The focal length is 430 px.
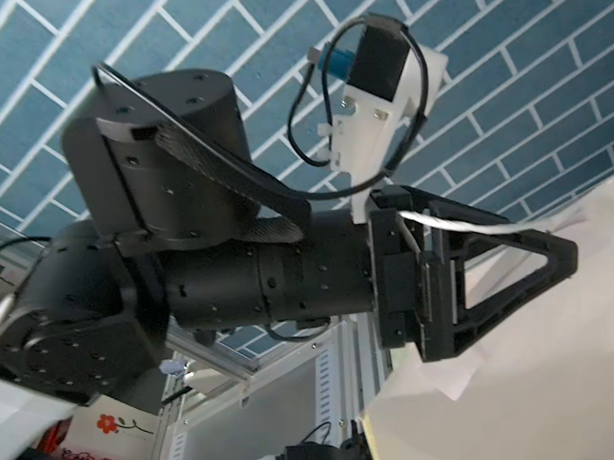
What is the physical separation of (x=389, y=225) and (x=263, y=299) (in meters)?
0.066

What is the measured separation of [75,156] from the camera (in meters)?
0.175

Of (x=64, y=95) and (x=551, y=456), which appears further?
(x=64, y=95)

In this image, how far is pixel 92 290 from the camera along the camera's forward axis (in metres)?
0.195

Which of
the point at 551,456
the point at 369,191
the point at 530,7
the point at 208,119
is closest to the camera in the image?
the point at 208,119

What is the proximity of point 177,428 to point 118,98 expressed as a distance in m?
0.858

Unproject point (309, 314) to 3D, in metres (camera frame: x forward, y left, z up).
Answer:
(0.207, -0.003, -0.038)

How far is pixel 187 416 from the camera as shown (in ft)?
2.936

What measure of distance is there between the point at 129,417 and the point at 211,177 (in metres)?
0.996

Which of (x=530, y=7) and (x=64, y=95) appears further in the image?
(x=64, y=95)

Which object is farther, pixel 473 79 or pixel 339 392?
pixel 339 392

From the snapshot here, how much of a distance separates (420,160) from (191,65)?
28.7cm

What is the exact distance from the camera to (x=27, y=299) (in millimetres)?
194

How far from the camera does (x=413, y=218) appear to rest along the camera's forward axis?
18.2 cm

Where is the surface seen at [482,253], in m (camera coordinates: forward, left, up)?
(0.194, -0.085, -0.011)

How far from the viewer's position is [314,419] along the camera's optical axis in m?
0.629

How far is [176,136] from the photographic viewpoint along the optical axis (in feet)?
0.526

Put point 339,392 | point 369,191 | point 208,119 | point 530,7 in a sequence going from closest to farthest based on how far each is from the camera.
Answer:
point 208,119
point 369,191
point 530,7
point 339,392

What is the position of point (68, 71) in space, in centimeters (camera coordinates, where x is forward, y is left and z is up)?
(47.7, 23.7, 15.0)

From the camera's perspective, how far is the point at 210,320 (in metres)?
0.206

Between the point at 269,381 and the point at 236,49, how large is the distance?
52.0 cm

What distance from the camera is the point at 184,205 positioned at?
0.178 m

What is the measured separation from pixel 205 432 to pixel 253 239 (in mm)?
728
